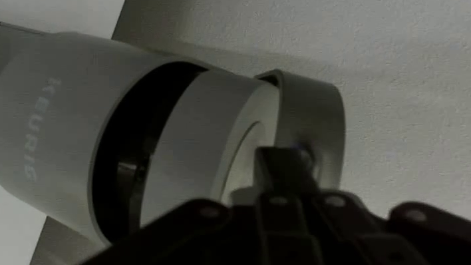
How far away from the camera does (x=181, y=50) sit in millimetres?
829

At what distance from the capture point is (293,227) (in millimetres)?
116

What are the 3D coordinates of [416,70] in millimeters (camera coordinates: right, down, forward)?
(230, -80, 646)

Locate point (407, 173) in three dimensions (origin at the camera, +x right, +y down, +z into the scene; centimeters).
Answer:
(21.3, 5.1, 62.9)

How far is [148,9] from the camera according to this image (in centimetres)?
88.3

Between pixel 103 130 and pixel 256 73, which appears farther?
pixel 256 73

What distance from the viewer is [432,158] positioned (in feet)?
2.031

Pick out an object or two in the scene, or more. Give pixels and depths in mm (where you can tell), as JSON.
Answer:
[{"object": "handle", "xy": [317, 116]}, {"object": "lid", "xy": [205, 130], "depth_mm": 206}]

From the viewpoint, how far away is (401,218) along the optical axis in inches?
4.90

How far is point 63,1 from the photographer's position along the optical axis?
497 millimetres

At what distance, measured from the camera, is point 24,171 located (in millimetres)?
238

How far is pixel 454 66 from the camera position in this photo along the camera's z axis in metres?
0.626

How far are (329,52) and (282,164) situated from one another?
0.578 metres

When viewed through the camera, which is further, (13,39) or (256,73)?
(256,73)

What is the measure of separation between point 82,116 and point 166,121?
4.0 cm

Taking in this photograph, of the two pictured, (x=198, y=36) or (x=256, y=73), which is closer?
(x=256, y=73)

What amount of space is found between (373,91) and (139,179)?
1.682 feet

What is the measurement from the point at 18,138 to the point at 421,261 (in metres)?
0.200
